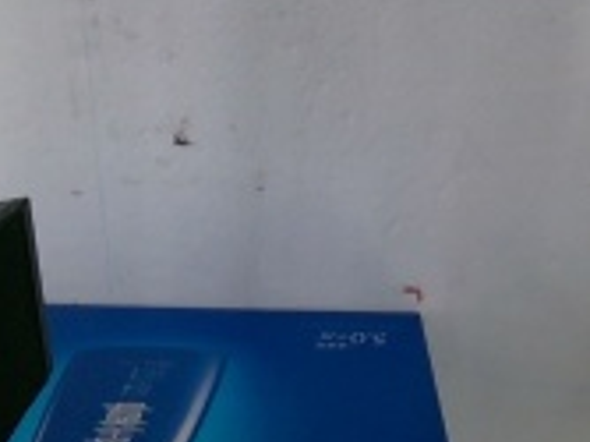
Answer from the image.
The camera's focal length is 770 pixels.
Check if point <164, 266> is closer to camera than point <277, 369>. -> No
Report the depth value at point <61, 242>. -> The estimated depth of point <61, 242> from the camera is 38.0 cm.
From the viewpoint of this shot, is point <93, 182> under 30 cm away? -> No
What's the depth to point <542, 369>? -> Point <542, 369> appears at a camera distance of 39.3 cm.
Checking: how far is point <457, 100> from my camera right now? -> Looking through the camera, point <457, 100> is about 34.8 cm away.
